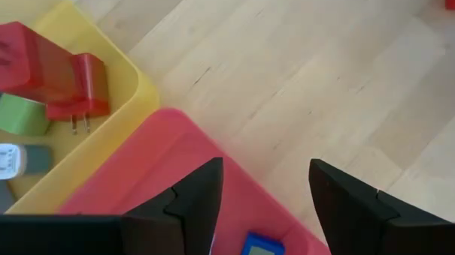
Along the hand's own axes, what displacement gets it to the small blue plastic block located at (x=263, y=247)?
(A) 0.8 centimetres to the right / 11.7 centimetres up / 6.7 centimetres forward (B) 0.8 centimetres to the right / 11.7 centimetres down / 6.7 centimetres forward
B
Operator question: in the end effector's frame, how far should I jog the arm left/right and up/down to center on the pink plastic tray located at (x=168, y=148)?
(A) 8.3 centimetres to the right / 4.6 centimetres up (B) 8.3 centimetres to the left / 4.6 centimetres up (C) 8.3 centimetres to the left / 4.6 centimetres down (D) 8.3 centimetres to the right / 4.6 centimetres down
C
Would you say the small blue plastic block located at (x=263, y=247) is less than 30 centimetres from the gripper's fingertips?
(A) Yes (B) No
A
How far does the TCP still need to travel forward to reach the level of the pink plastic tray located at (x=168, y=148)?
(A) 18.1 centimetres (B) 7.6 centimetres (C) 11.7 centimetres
C
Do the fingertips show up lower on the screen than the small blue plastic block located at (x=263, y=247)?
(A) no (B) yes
A
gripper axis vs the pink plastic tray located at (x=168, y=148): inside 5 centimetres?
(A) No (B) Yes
A
